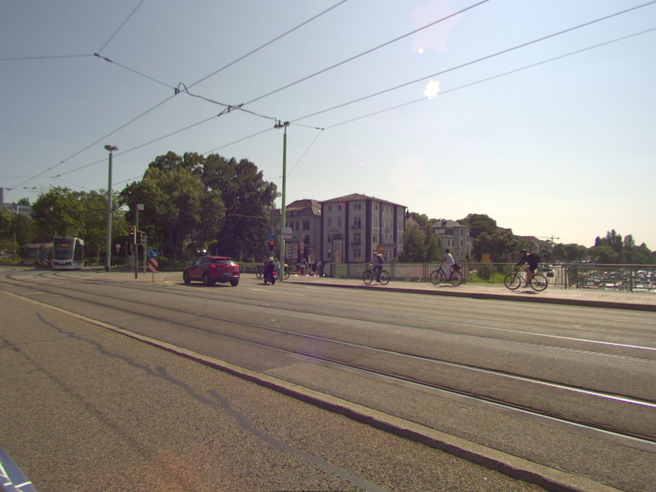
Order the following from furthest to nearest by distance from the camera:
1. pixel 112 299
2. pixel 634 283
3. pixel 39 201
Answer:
1. pixel 39 201
2. pixel 634 283
3. pixel 112 299

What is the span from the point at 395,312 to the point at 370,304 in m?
2.49

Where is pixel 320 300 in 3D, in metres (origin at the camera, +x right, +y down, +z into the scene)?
(-0.26, 1.68, 12.95)

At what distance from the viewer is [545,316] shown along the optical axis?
1047cm

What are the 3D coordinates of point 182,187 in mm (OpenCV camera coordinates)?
(-20927, -8197, 57887)

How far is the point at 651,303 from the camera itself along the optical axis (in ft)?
41.5

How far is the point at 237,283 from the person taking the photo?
68.9 feet

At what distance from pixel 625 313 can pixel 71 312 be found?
48.1 feet

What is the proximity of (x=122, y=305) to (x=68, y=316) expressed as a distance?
80.1 inches

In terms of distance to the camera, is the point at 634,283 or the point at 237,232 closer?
the point at 634,283

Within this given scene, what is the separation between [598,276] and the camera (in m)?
18.1

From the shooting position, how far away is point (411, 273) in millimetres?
24439

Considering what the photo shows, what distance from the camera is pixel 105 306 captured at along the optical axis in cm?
1113

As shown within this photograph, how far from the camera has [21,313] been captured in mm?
9842

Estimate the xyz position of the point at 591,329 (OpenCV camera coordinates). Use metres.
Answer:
(4.95, 1.52, 7.89)

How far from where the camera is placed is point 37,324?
844 cm

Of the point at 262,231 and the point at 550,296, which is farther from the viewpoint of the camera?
the point at 262,231

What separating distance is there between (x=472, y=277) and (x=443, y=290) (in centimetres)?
288

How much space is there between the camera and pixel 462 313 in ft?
36.2

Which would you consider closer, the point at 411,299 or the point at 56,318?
the point at 56,318

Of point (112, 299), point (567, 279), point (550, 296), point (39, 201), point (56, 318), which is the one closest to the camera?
point (56, 318)

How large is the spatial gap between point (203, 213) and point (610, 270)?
46860mm

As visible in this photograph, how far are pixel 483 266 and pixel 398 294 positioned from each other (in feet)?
22.5
